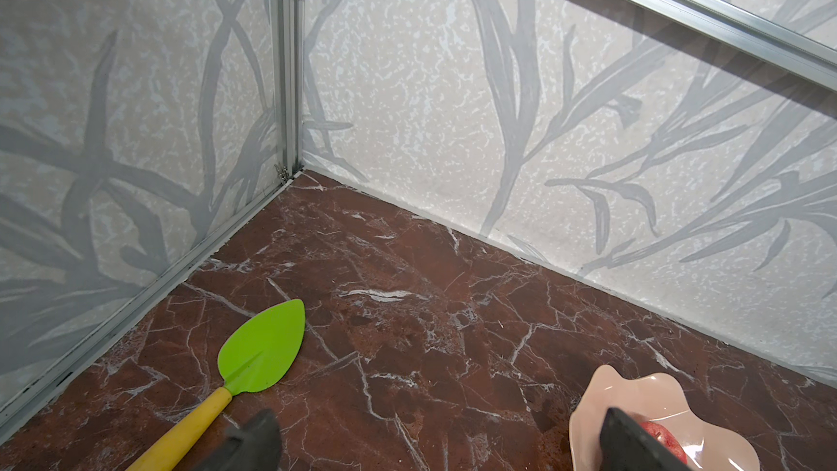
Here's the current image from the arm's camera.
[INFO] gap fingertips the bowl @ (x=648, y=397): 0.428 m.
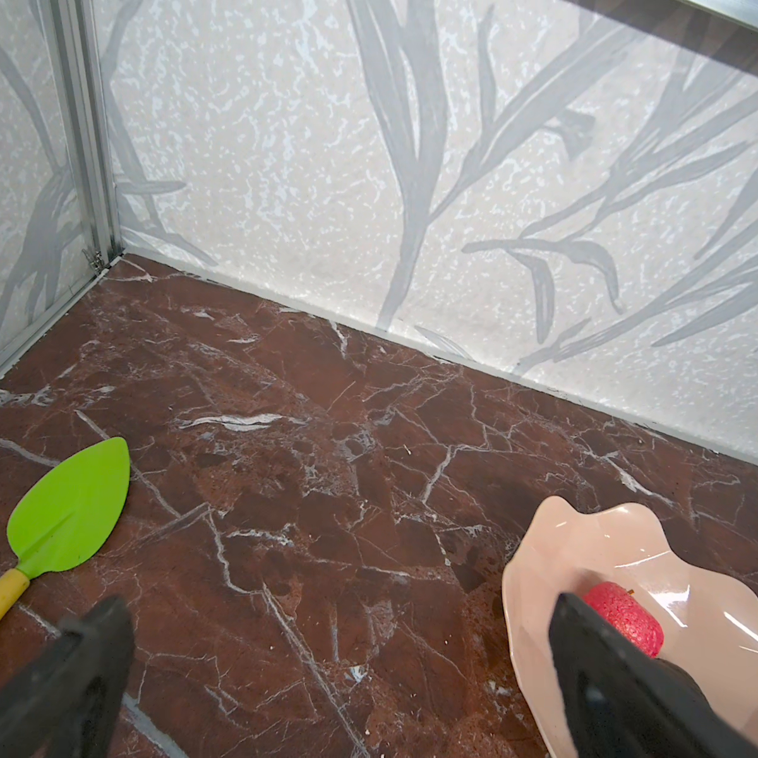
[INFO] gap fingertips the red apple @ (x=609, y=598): 0.351 m.
